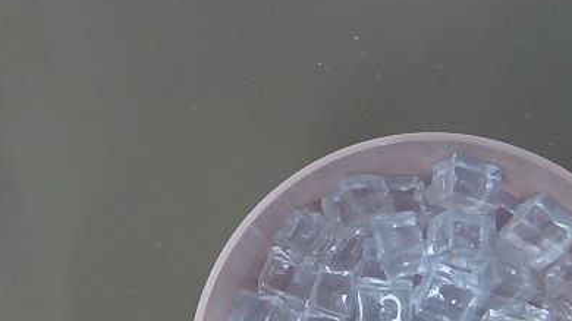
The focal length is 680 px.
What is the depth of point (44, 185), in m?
0.390
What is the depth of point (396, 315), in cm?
30.7
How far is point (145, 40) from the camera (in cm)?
39.2
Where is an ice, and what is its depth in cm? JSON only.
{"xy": [540, 229], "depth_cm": 29.5}
